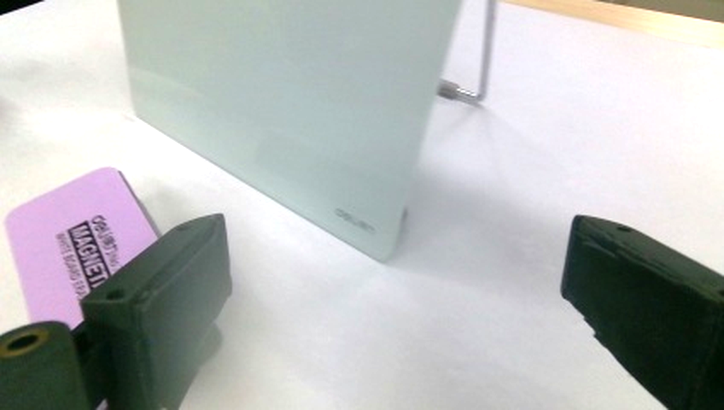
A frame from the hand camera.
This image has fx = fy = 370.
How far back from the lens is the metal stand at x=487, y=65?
About 244 mm.
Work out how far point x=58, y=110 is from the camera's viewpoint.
About 269 mm.
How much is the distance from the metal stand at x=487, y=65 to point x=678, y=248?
About 149 mm.
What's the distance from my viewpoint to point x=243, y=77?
About 181 mm.
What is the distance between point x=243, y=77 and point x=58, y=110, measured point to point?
About 186 mm.
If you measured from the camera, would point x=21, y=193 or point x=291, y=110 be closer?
Point x=291, y=110.
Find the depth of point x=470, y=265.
About 170 mm.
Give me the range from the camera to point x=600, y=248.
About 79 mm.
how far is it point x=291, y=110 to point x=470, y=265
About 109 mm.
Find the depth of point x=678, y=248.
About 170 mm.
